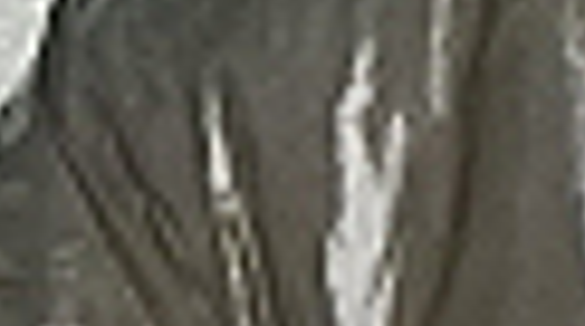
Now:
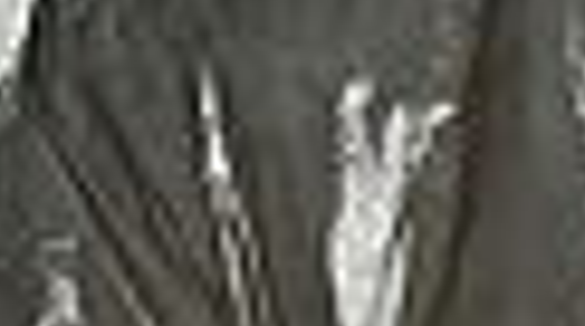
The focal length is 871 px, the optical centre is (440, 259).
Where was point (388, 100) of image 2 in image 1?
[387, 104]
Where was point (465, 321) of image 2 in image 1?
out of view
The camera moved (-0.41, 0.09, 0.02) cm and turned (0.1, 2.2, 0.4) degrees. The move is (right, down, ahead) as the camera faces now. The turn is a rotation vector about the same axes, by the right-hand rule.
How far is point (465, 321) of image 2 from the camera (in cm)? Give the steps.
Same point in image 1: out of view, so can't triangulate
Depth ≈ 13.1 cm
